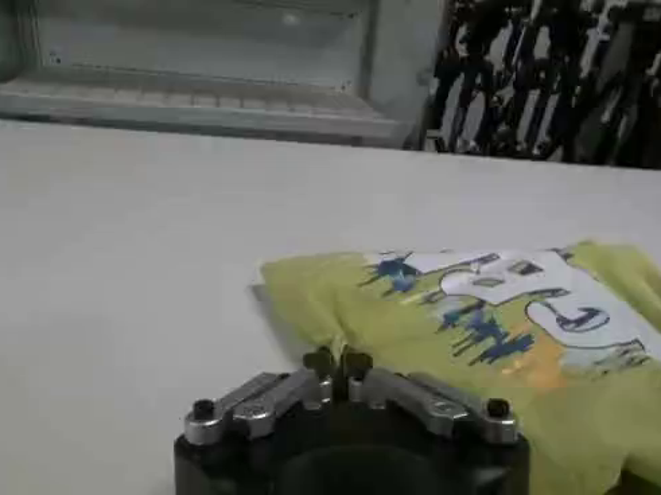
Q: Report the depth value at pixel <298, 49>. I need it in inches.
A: 50.5 inches
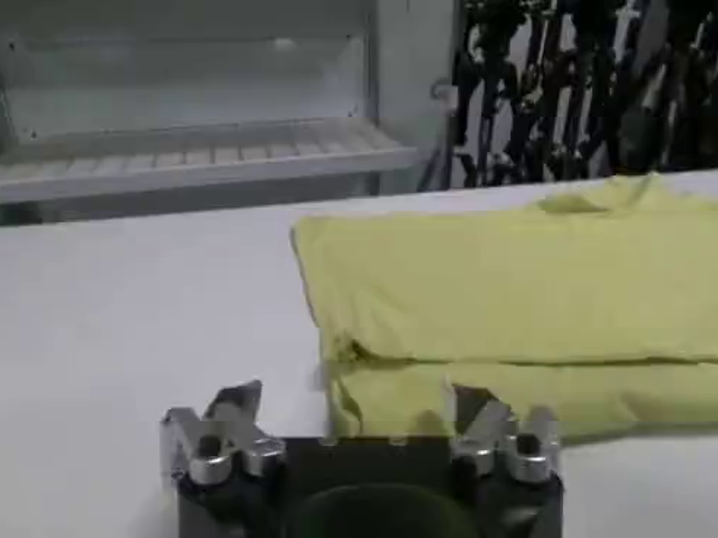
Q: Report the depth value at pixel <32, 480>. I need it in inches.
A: 8.0 inches
